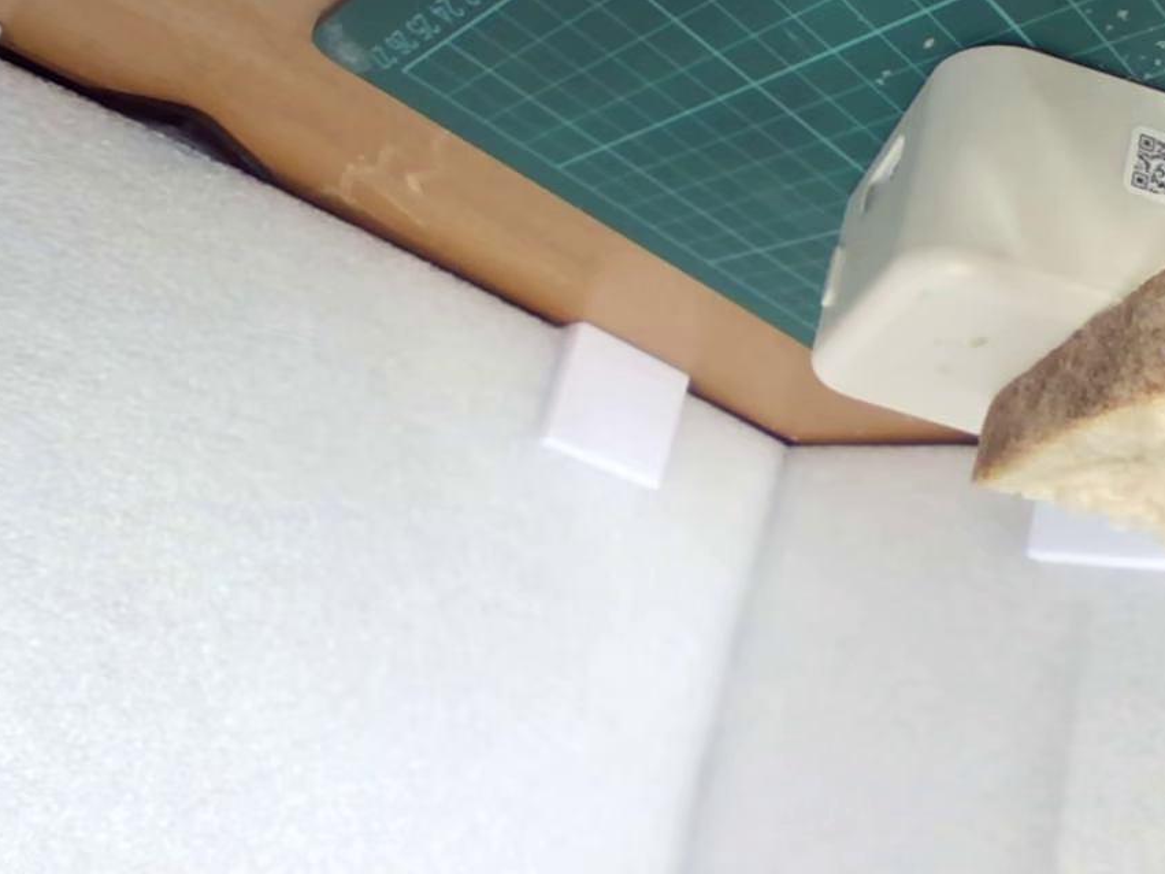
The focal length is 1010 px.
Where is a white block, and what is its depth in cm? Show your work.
Position in the image: (615, 406)
Edges: (596, 465), (630, 345)
Span in pixels = sqrt((630 - 596)^2 + (465 - 345)^2) = 125 px
Physical span ≈ 6.9 cm
Distance from the camera = focal length * physical span / span in pixels = 1010 * 6.9 / 125 = 55.8 cm
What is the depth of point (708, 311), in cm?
48.3
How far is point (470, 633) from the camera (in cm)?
50.7
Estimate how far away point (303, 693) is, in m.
0.455
